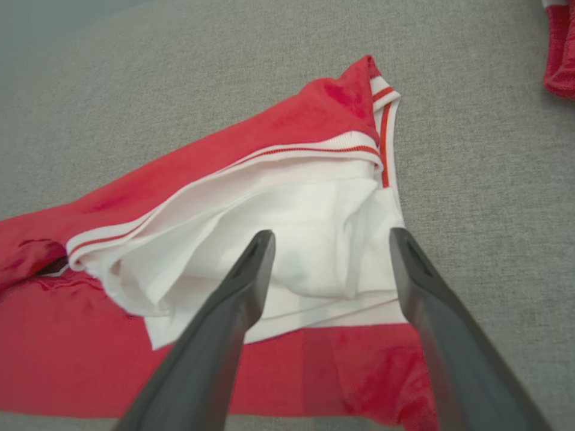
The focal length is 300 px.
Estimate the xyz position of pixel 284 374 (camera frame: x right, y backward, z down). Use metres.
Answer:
(-0.002, -0.138, 0.074)

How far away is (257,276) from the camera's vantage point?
0.085 metres

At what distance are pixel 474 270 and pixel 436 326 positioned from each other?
76mm

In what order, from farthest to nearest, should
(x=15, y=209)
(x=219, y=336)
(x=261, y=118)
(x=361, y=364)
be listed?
(x=15, y=209)
(x=261, y=118)
(x=361, y=364)
(x=219, y=336)

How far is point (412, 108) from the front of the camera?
0.163 metres

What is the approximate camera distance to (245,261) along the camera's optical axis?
0.091m

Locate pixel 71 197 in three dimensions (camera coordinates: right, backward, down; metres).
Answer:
(-0.157, -0.229, -0.013)

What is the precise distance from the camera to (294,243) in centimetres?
12.9

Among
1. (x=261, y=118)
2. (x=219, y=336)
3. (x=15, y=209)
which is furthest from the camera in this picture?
(x=15, y=209)

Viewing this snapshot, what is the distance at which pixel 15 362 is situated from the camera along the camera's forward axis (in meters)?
0.197

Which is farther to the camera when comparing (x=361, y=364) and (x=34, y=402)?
(x=34, y=402)

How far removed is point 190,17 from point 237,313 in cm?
31.0

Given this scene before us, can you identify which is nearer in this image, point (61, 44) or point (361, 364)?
point (361, 364)

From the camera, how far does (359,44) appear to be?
0.644 ft

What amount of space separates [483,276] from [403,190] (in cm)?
5.5

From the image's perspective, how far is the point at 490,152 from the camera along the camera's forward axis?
14.0 centimetres

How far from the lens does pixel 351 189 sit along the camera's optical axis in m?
0.129

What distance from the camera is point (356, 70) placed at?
165mm

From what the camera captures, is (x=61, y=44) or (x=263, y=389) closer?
(x=263, y=389)

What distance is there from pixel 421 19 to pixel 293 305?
0.666ft

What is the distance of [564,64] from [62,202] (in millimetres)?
318

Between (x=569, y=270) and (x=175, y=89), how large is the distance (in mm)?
271

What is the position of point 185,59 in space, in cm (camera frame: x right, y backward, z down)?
(-8.4, -25.2, -12.9)
